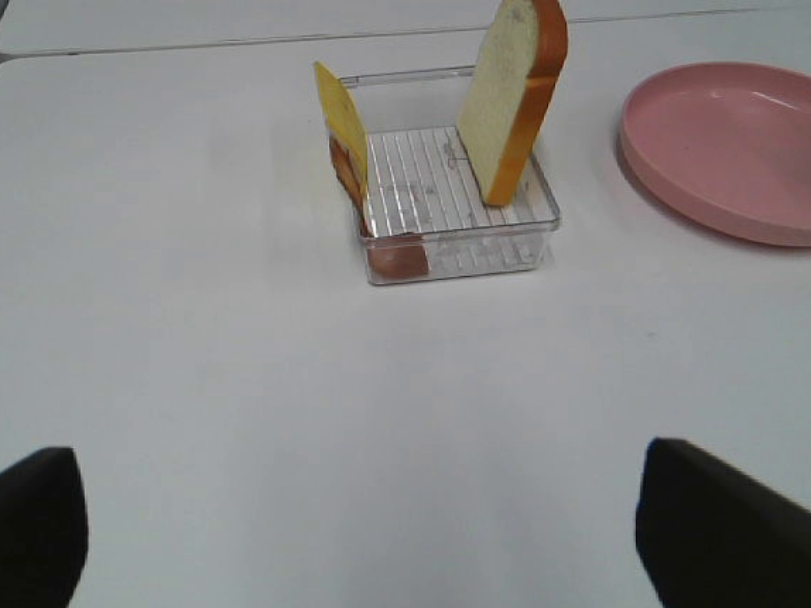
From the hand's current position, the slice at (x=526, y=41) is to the right.
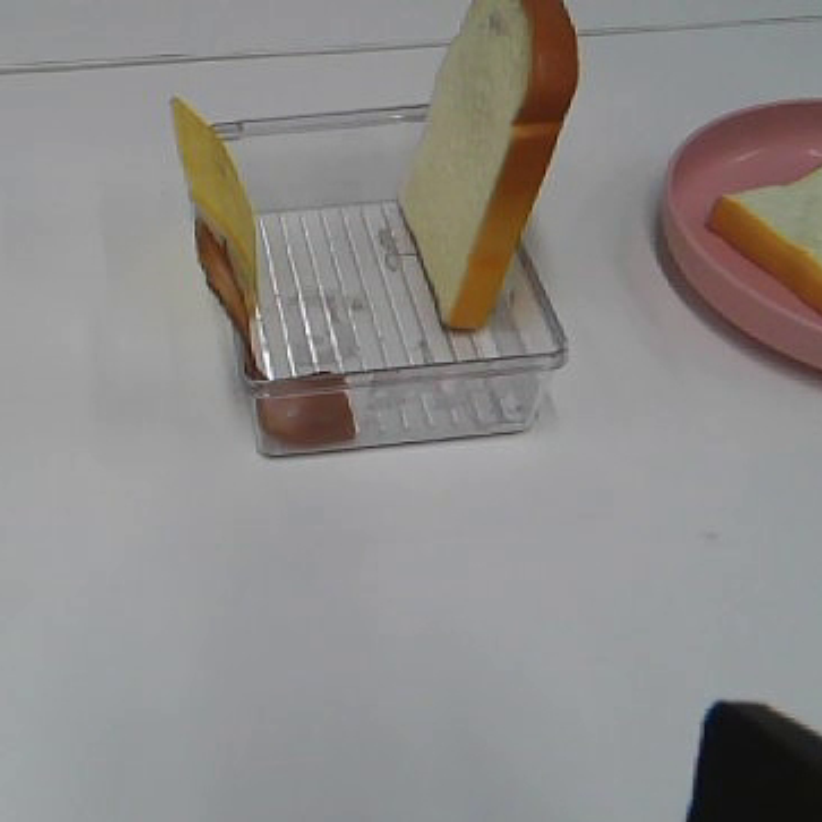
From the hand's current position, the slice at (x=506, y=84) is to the right.
